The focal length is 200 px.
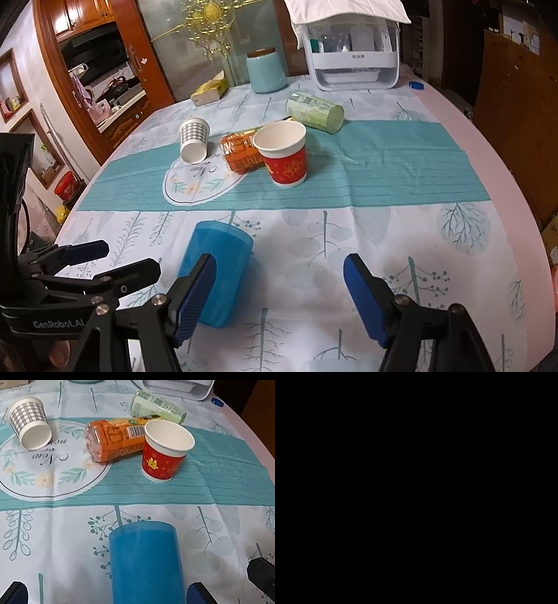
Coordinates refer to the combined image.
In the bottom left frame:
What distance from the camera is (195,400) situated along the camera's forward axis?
595mm

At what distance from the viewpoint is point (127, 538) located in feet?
0.583

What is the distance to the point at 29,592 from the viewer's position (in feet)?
0.536

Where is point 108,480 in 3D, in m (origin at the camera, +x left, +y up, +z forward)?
(0.041, 0.016, 0.284)

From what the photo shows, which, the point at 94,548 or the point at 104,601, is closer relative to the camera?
the point at 104,601

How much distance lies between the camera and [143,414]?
0.384m

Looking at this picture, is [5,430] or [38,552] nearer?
[38,552]

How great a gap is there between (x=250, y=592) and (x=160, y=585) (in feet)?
0.560

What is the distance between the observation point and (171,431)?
0.924ft

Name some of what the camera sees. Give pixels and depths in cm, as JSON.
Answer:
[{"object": "orange bottle", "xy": [116, 437], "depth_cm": 27.0}, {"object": "grey checked paper cup", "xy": [30, 422], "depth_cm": 26.0}, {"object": "blue cup", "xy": [145, 578], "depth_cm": 15.6}, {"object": "red paper cup", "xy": [163, 451], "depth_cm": 25.1}, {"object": "green can", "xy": [156, 408], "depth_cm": 36.9}]

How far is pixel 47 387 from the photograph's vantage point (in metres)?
0.471

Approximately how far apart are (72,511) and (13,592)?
0.539ft

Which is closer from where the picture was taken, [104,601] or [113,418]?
[104,601]

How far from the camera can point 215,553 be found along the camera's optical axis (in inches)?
9.82

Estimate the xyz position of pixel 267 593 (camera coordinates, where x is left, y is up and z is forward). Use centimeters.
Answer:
(-9.0, -6.0, 9.9)

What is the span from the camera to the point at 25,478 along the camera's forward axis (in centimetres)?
25.6

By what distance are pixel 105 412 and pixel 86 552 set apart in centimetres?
31.9

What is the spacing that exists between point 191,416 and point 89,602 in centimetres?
49.3
